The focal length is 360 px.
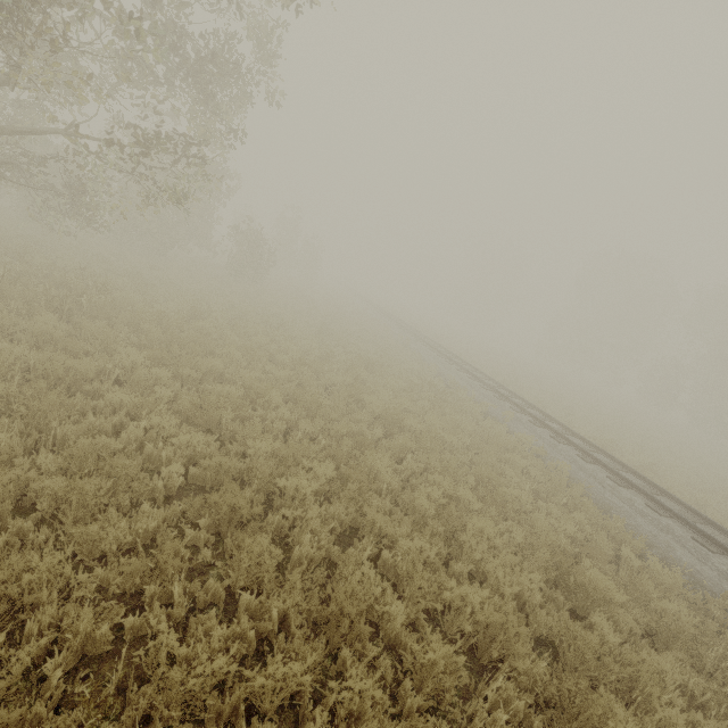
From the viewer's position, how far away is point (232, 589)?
162 inches

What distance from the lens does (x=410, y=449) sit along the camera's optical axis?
8664 millimetres

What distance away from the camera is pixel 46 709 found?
2.48m

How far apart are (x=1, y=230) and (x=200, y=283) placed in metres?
7.21

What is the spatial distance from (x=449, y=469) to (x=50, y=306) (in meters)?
9.96

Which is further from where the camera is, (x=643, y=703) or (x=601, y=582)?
(x=601, y=582)

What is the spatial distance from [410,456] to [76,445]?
598 centimetres

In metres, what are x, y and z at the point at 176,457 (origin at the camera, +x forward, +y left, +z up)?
(5.49, 2.82, -1.42)

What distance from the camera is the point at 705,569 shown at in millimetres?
7941

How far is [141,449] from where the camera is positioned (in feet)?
18.5

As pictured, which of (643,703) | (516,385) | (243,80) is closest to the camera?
(643,703)

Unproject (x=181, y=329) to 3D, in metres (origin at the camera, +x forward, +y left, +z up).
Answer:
(10.63, 5.33, 1.01)

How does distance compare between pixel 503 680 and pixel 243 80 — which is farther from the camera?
pixel 243 80

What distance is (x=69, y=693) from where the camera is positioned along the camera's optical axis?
2865 mm

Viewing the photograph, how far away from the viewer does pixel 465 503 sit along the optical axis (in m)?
7.09

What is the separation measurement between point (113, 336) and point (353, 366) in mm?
6821

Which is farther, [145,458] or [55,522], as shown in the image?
[145,458]

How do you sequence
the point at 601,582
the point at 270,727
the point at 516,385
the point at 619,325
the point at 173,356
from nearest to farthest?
the point at 270,727 → the point at 601,582 → the point at 173,356 → the point at 516,385 → the point at 619,325

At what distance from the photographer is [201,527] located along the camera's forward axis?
14.9ft
